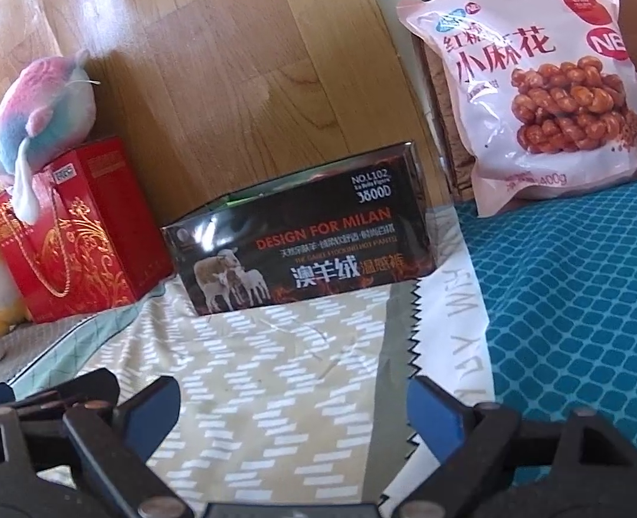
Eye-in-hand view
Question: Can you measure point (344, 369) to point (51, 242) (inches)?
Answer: My estimate is 16.9 in.

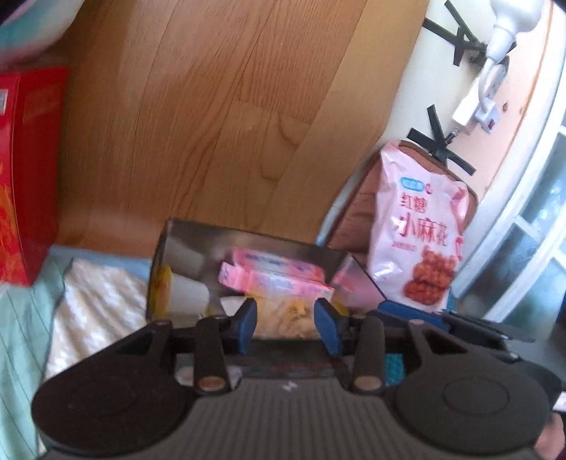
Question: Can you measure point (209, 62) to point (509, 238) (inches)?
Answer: My estimate is 26.6 in.

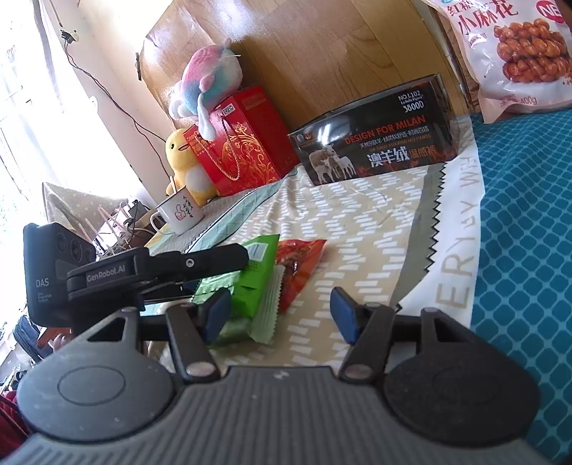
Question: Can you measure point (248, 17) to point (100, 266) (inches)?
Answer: My estimate is 20.7 in.

